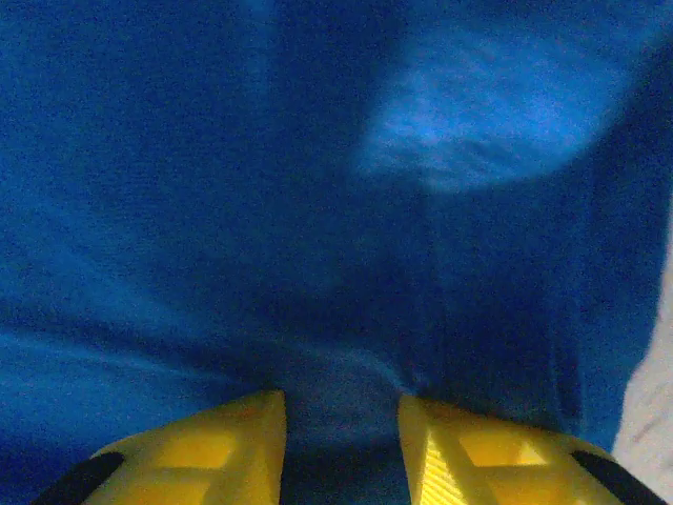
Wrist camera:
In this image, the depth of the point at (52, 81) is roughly 6.2 centimeters.
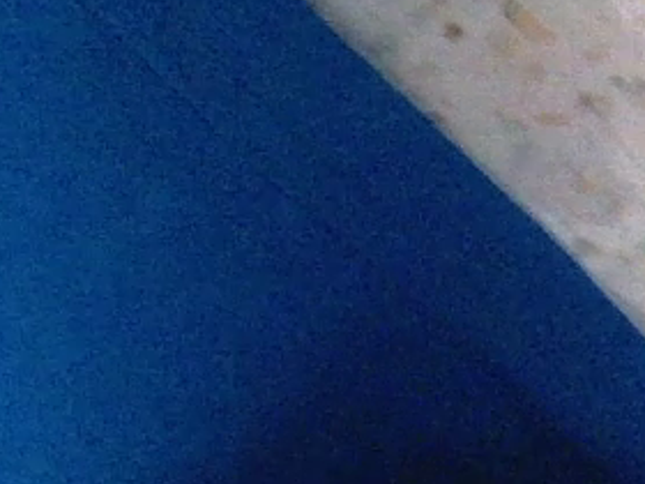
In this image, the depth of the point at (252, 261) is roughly 11.9 centimeters.
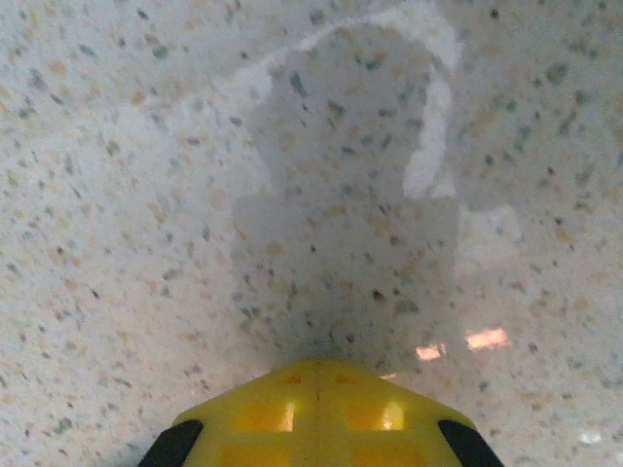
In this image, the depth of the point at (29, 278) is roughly 9.1 centimeters.
